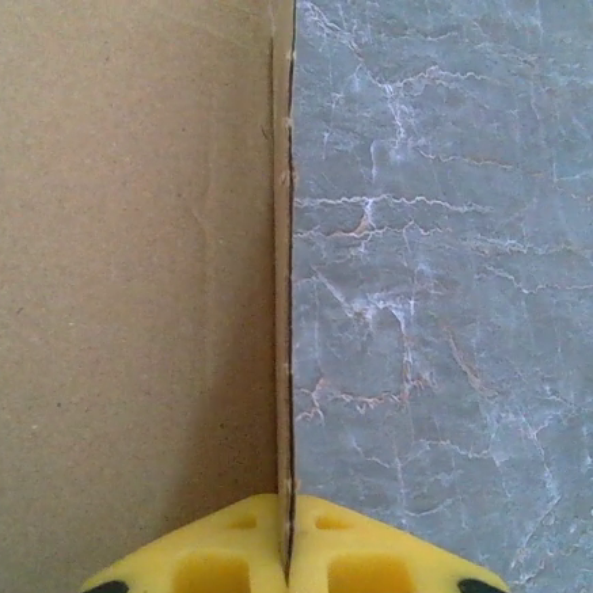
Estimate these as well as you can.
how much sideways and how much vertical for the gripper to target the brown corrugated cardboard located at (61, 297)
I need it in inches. 1.8 inches left, 1.2 inches up
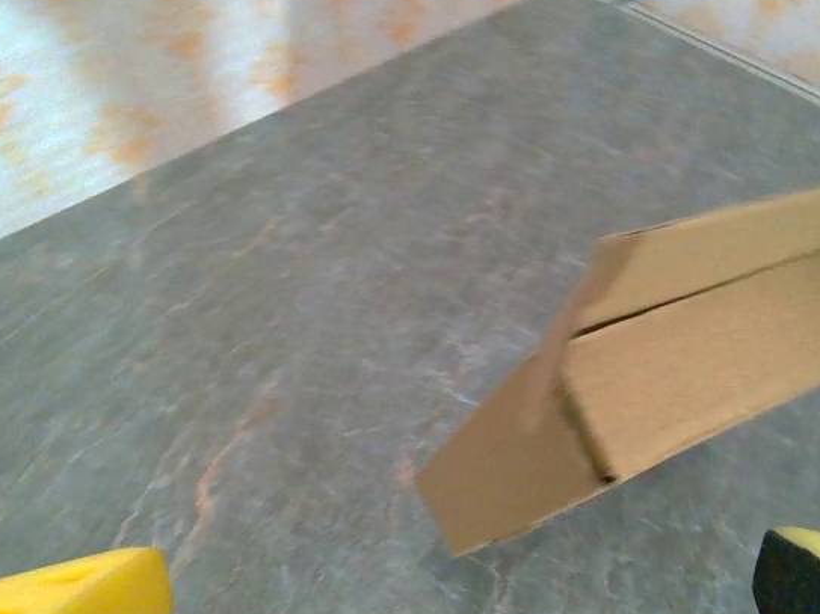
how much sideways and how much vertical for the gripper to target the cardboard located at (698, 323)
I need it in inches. 2.8 inches right, 0.0 inches up
